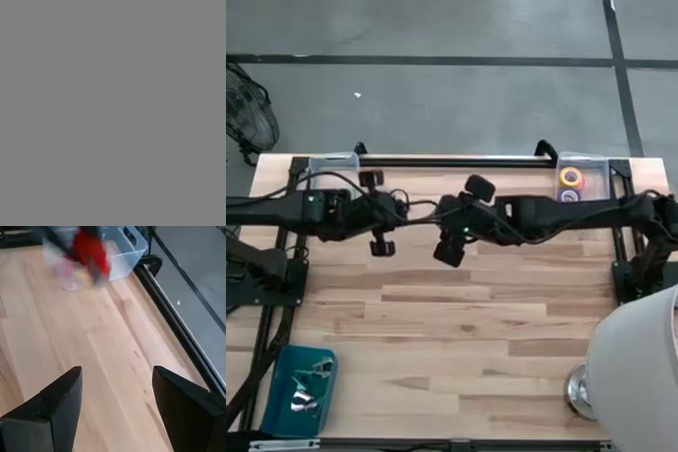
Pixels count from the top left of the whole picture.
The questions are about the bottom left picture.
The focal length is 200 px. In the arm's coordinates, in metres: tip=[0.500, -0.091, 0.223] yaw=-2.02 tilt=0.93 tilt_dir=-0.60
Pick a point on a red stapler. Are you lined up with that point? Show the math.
Red stapler: pixel (88, 251)
Spot straight below the gripper: (78, 431)
Gap right in the picture ≈ -0.021 m, ignoring height (the point only appears right of the landing spot because of the viewpoint)
Gap up in the picture ≈ 0.089 m
Picture right, in the arm's axes = (cos(yaw), sin(yaw)) = (cos(-2.02), sin(-2.02)) = (-0.434, -0.901)
Picture up, in the arm's axes = (-sin(yaw), cos(yaw)) = (0.901, -0.434)
Move = gap right · picture right + gap up · picture up = -0.021 · (-0.434, -0.901) + 0.089 · (0.901, -0.434) = (0.089, -0.020) m
Target = tip + move = (0.500, -0.091) + (0.089, -0.020) = (0.589, -0.111) m
Distance to move = √(0.089² + (-0.020)²) = 0.091 m
Lined up (within 0.02 m)? 0.091 ≥ 0.02, so no
